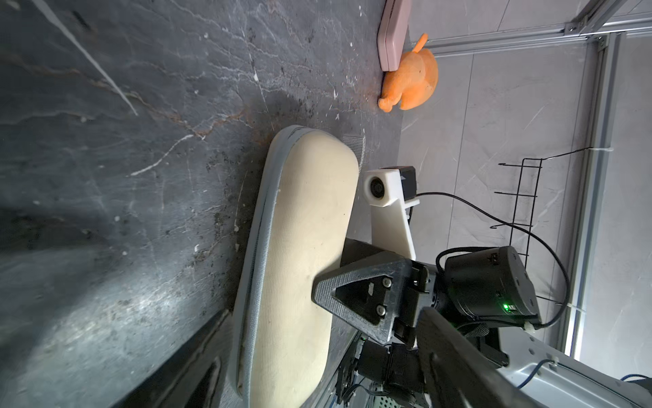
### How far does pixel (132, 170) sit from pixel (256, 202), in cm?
7.8 cm

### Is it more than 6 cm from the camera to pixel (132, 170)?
yes

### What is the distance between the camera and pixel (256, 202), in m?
0.165 m

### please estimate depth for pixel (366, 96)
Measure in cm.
36.5 cm

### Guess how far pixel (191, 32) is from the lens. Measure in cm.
11.0 cm

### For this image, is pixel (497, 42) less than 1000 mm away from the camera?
yes

